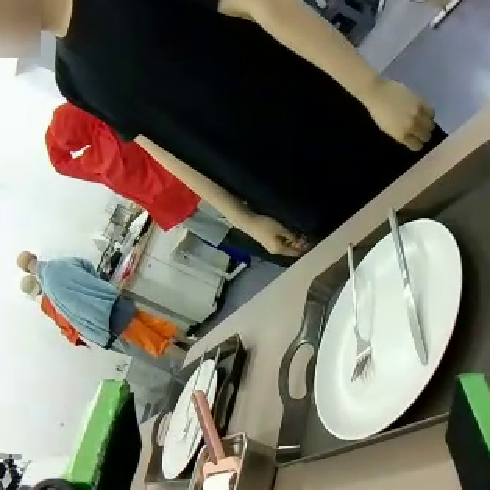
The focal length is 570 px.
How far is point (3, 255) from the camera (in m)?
4.57
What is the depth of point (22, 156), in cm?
471.6
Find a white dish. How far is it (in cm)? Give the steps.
Position in the image: (361, 408)
Endpoints: (335, 436), (441, 225)
Apparent size = √((441 - 335)² + (436 - 225)²) = 236 px
Actual size ≈ 25.3 cm
Depth = focal length · actual size / apparent size = 570 · 25.3 / 236 = 61.1 cm
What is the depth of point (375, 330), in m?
0.64
